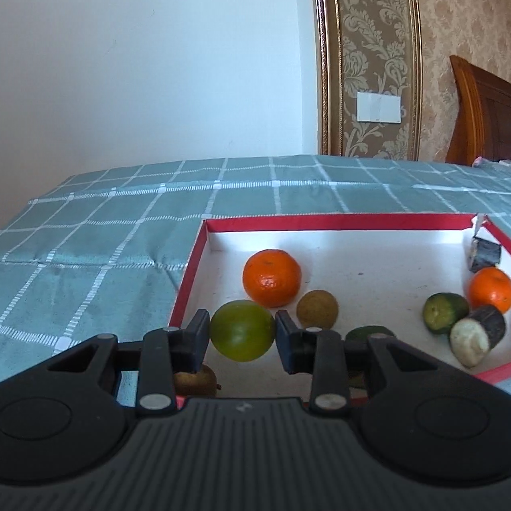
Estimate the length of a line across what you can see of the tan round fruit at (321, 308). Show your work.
Real size ≈ 2.8 cm
Endpoints: (296, 307), (338, 310)
Size in pixels = sqrt((338 - 296)^2 + (310 - 307)^2) = 42 px
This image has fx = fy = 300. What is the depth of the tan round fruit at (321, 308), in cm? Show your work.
Depth = focal length * real size / size in pixels = 300 * 2.8 / 42 = 20.0 cm
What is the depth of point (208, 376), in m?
0.145
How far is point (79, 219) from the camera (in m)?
0.390
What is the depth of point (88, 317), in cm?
22.0
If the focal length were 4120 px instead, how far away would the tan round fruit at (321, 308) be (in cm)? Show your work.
Depth = focal length * real size / size in pixels = 4120 * 2.8 / 42 = 274.7 cm
